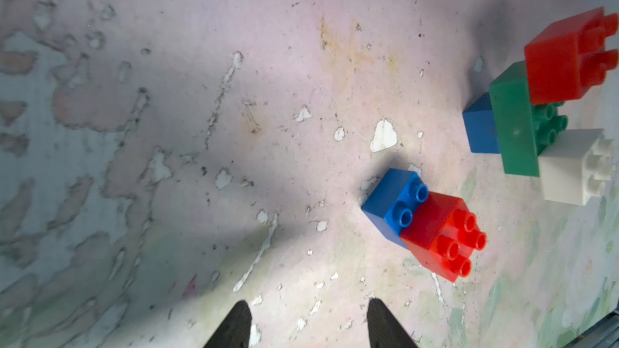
Prompt: Estimate the gripper-frame move that brings the fingertips to the green lego brick @ (528,125). Use a full sentence.
Response: For the tool tip to get to the green lego brick @ (528,125), move it 128 mm right, 50 mm up and 68 mm forward.

Prompt: Estimate the gripper-frame move that brings the fingertips to the blue lego brick @ (401,192). Use a full sentence.
Response: For the tool tip to get to the blue lego brick @ (401,192), move it 49 mm right, 24 mm up and 42 mm forward.

